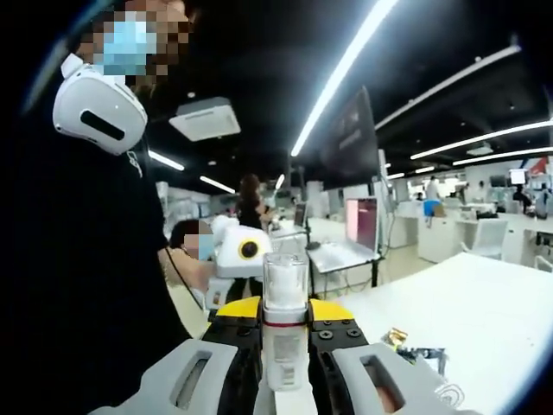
If you measured straight from the point at 373,190 to the point at 276,117 with a ruler, what would you get? [meters] A rough figure will do. Tell me briefly. Around 2.8 m, point to point.
What depth would a depth sensor at the camera report for the point at 217,285? [meters] A rough figure will do. Answer in a sentence. It's 0.2 m away.
Which is closer: the point at 276,117, the point at 397,269? Answer in a sentence. That would be the point at 397,269.
What is the depth value of the point at 165,113? [meters] A rough figure will do. Answer in a sentence. It's roughly 2.1 m from the lens.
